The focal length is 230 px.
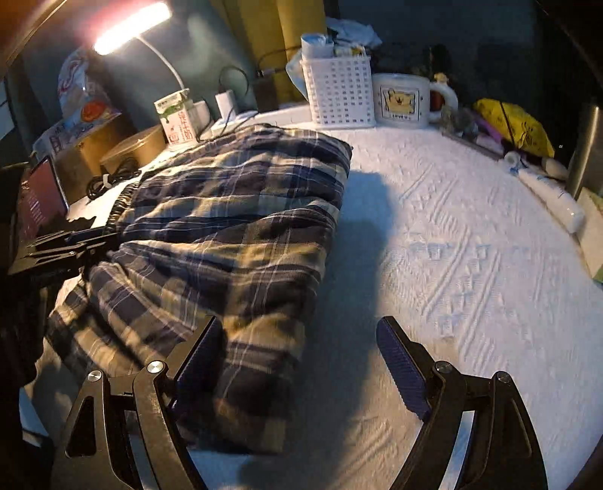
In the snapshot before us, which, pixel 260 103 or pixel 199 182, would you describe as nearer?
pixel 199 182

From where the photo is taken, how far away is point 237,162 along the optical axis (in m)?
0.160

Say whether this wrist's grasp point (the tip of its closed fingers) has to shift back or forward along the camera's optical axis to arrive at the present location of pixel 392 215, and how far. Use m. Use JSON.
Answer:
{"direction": "forward", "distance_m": 0.047}

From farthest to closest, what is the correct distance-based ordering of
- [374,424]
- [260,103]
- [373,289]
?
[260,103]
[373,289]
[374,424]

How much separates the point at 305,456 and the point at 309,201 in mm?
145

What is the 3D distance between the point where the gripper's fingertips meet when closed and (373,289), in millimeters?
48

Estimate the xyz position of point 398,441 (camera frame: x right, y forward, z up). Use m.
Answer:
(0.048, 0.080, -0.090)

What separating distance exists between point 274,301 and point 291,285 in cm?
1.1

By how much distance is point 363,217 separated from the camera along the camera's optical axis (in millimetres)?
180

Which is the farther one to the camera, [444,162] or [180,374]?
[444,162]

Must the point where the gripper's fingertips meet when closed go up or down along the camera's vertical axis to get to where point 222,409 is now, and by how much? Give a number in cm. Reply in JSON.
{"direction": "down", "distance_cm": 2.6}

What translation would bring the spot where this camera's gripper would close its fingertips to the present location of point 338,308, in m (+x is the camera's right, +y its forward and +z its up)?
(0.022, 0.005, 0.007)

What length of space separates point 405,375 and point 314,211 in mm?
100

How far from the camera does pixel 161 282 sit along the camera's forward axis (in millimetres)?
133

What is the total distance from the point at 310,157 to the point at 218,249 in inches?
3.68

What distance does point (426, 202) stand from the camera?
181 mm

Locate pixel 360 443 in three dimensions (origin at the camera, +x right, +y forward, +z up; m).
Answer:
(0.029, 0.083, -0.090)

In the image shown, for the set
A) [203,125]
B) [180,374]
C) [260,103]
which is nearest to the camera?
[180,374]

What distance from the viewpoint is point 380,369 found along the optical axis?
4.20 inches

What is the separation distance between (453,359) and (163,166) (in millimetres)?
283

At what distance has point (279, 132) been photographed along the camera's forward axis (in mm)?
172

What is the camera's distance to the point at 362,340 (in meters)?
0.119

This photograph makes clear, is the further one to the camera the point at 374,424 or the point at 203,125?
the point at 203,125

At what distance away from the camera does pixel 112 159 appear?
1.158 feet

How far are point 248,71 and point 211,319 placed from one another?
0.428 metres

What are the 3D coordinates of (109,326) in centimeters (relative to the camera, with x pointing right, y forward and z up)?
(-12.4, 10.9, -4.5)

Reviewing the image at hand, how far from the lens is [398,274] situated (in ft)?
0.466
